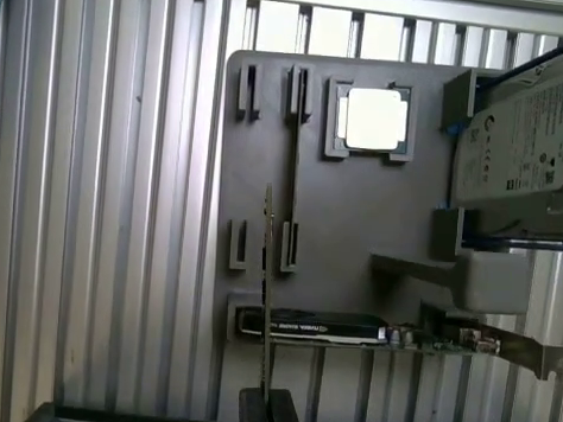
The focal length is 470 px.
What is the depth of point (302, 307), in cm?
35.1
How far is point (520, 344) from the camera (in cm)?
25.7
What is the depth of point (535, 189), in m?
0.257
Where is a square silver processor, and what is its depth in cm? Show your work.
Position in the image: (373, 114)
Edges: (337, 116), (406, 122)
Size in the image = sqrt((406 - 337)^2 + (122 - 116)^2) = 69 px
Real size: about 5.0 cm
Depth = focal length * real size / size in the image = 470 * 5.0 / 69 = 34.1 cm
